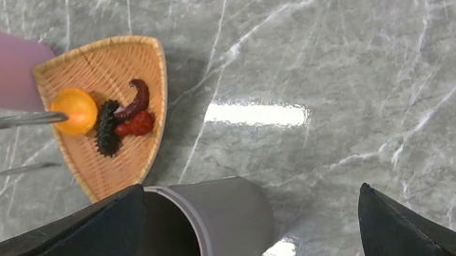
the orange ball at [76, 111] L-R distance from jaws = 9.3 inches to the left
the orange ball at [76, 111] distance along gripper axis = 10.2 inches
